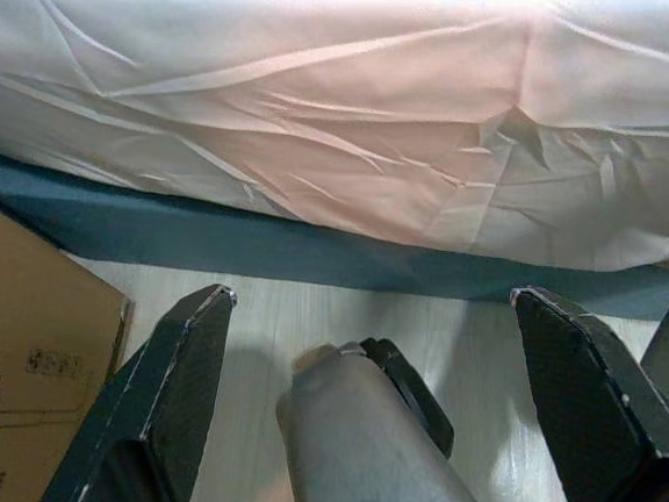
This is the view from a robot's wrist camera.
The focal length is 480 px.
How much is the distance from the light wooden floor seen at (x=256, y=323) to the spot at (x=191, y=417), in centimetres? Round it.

50 centimetres

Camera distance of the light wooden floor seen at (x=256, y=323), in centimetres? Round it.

58 centimetres

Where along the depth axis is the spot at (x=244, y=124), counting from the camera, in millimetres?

259 millimetres

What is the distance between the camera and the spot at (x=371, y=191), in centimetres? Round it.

29 centimetres

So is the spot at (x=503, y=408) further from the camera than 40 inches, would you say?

No

